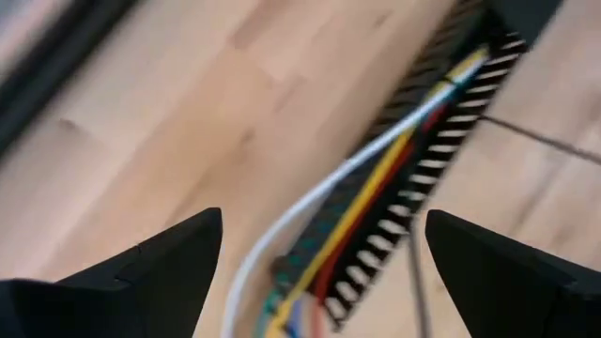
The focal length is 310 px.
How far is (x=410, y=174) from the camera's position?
0.747 feet

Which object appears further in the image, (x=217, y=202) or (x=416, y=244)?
(x=416, y=244)

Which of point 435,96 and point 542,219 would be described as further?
point 542,219

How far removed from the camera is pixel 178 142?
20.0cm

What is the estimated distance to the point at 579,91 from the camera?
294 mm

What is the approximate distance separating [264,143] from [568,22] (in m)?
0.306

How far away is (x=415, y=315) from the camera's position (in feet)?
0.885

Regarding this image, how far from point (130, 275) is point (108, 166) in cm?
15.9

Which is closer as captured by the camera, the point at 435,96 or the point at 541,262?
the point at 541,262

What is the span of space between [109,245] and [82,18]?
13.6 centimetres

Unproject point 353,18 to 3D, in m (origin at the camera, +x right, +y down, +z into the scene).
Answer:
(0.038, -0.114, 0.224)

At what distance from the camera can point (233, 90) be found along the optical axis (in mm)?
206

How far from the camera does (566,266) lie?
2.58 inches

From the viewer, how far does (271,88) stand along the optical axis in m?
0.213

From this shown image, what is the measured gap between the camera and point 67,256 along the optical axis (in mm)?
189

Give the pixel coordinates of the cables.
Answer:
(377, 178)

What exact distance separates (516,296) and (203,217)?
0.086 meters

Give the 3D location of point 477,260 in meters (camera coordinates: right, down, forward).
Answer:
(0.047, 0.024, 0.082)
